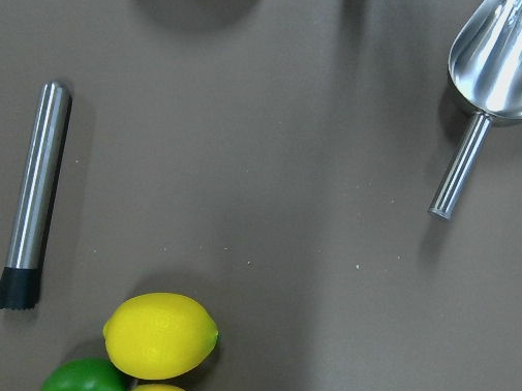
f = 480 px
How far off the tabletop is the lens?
17.0 inches
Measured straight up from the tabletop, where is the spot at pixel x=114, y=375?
1.2 inches
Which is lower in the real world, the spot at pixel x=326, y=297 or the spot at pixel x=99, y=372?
The spot at pixel x=326, y=297
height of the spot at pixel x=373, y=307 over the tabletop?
0.0 inches
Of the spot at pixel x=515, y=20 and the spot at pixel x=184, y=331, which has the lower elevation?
The spot at pixel x=515, y=20
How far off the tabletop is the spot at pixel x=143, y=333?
2.3 inches
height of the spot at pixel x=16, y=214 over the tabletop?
0.8 inches
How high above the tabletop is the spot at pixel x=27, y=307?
0.7 inches
